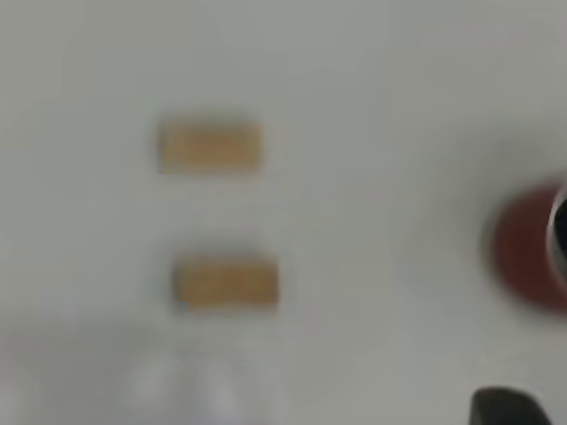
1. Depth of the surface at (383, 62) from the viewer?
0.654 m
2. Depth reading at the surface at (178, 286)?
0.609 m
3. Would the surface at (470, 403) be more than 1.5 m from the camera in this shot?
No
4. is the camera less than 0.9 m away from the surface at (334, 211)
Yes
